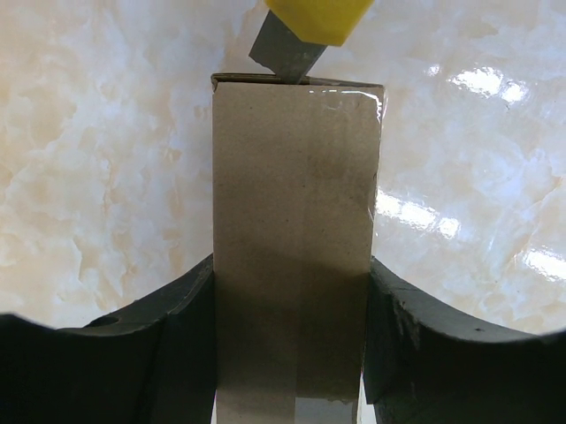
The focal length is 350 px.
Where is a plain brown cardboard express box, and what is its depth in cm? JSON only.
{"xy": [295, 156], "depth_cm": 10.3}
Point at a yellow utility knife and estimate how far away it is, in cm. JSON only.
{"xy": [299, 28], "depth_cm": 7.8}
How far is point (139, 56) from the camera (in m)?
0.185
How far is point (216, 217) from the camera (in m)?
0.107
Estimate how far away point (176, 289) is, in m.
0.097
